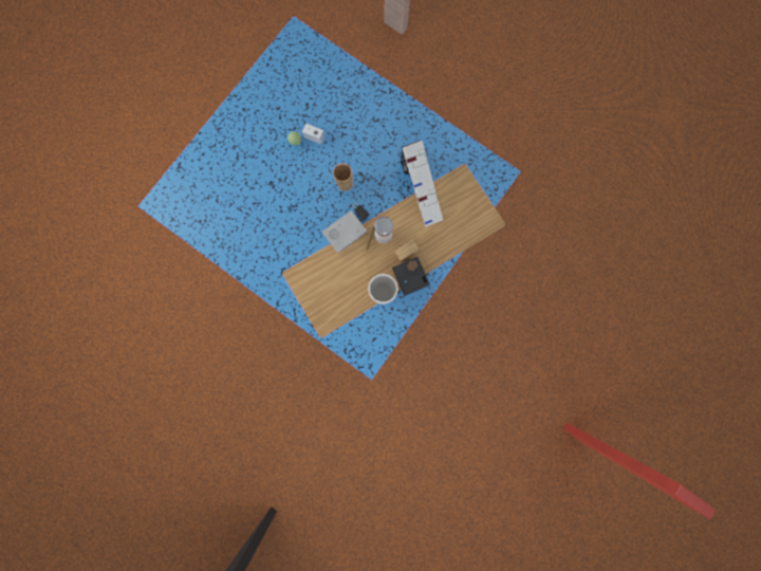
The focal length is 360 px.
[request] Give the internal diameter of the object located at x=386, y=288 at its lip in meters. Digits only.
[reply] 0.076
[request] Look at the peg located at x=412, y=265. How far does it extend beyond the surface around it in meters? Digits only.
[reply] 0.031
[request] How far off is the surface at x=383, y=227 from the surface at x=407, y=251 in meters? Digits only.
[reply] 0.135
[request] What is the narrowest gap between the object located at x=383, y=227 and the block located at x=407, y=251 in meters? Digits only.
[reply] 0.036
